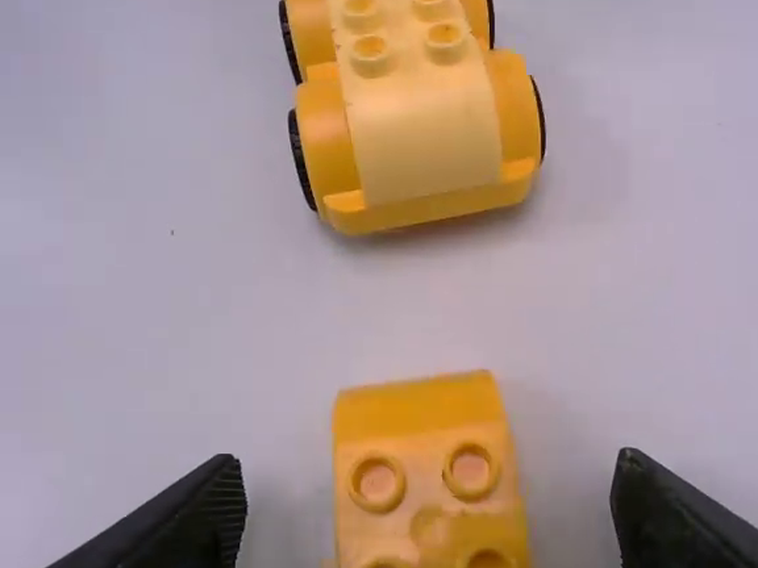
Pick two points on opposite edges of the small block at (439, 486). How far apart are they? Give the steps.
Real size ~ 3.0 cm
Edges: (334, 489), (518, 485)
Size in pixels = sqrt((518 - 334)**2 + (489 - 485)**2) = 184 px
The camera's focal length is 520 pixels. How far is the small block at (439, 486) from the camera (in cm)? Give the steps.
Distance from the camera = focal length * real size / size in pixels = 520 * 3.0 / 184 = 8.5 cm
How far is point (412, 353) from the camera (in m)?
0.122
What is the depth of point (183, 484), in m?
0.078
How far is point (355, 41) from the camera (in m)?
0.114
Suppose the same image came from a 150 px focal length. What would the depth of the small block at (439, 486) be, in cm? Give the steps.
Distance from the camera = focal length * real size / size in pixels = 150 * 3.0 / 184 = 2.4 cm
